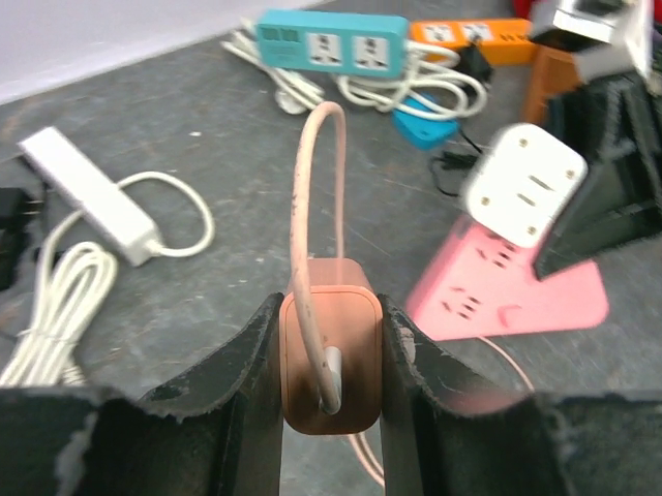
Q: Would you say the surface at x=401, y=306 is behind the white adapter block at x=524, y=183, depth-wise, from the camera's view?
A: Yes.
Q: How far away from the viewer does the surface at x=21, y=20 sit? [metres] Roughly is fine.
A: Around 0.49 m.
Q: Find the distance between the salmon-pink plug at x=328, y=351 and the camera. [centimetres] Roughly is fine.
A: Around 12 cm.
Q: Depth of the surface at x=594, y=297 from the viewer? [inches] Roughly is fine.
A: Around 11 in.
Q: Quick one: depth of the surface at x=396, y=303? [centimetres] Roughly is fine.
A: Around 40 cm.
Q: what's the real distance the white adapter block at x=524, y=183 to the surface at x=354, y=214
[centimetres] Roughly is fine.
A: Around 21 cm.
